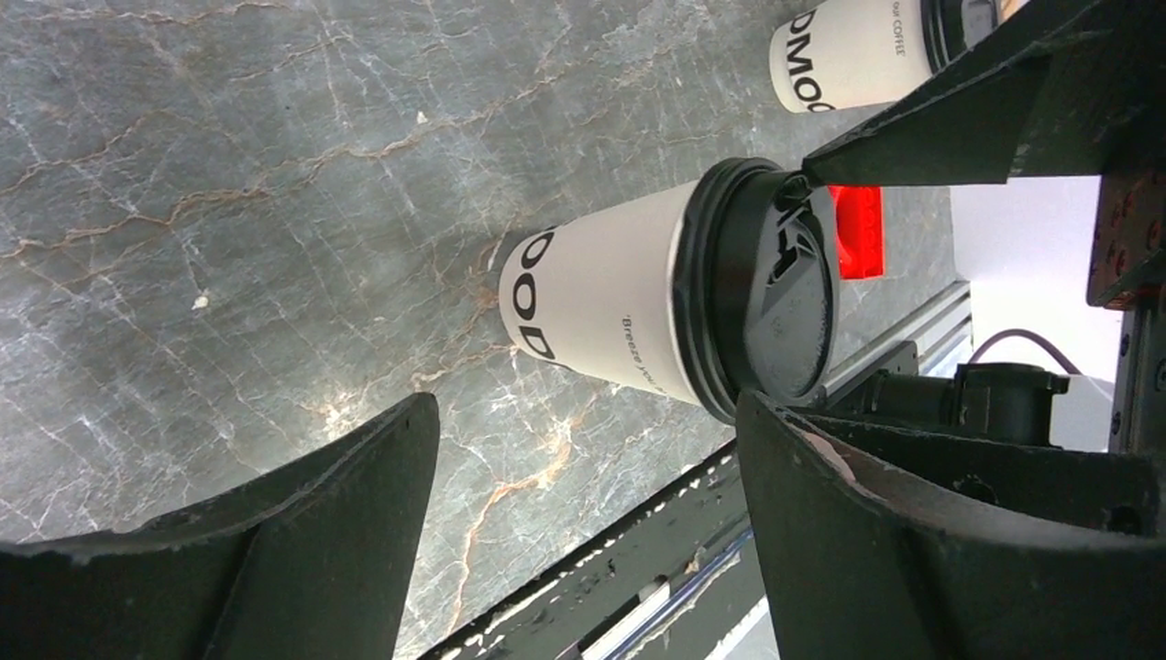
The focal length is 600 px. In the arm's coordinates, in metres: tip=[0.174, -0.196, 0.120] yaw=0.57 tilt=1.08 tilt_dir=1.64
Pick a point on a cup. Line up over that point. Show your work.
Cup: at (607, 310)
Spot straight below the gripper: (393, 381)
Gap right in the image ≈ 0.041 m
Gap up in the image ≈ 0.026 m
Image right, in the arm's axes = (cos(yaw), sin(yaw)) = (cos(0.57), sin(0.57)) = (0.842, 0.540)
Image up, in the arm's axes = (-sin(yaw), cos(yaw)) = (-0.540, 0.842)
Move = gap right × image right + gap up × image up = 0.041 × (0.842, 0.540) + 0.026 × (-0.540, 0.842) = (0.020, 0.044) m
Target = tip + move = (0.174, -0.196) + (0.020, 0.044) = (0.194, -0.152) m
Length of the move = √(0.020² + 0.044²) = 0.048 m
Already lined up (within 0.02 m)? 0.048 ≥ 0.02, so no
